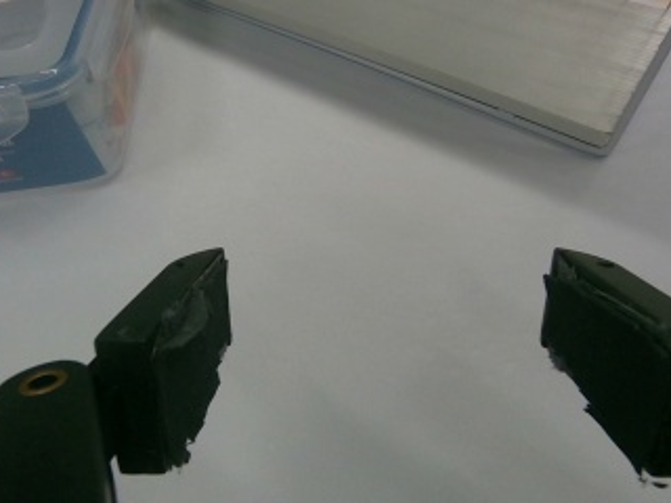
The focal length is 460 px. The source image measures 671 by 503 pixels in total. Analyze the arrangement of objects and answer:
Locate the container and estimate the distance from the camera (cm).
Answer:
[11,95], 19.1 cm

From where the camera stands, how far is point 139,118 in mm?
286

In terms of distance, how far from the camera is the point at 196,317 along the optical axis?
0.267 ft

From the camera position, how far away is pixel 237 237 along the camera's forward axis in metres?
0.226

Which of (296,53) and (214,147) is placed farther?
(296,53)

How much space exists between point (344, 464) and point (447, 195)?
0.455ft

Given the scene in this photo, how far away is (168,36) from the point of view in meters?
0.343

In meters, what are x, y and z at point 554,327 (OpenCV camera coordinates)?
(0.046, 0.016, 0.095)

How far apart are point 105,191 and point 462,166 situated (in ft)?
0.634

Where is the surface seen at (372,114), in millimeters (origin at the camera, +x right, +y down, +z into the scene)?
(22, -83, 276)

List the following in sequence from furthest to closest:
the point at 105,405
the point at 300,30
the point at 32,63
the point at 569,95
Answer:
the point at 300,30
the point at 569,95
the point at 32,63
the point at 105,405

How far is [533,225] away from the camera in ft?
0.728

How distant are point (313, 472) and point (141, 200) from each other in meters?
0.164

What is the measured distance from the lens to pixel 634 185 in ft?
0.765

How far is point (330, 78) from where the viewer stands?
0.983ft

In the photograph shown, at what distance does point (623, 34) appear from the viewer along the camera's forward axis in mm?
287

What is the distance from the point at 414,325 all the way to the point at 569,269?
4.28 inches

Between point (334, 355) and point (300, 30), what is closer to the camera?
point (334, 355)
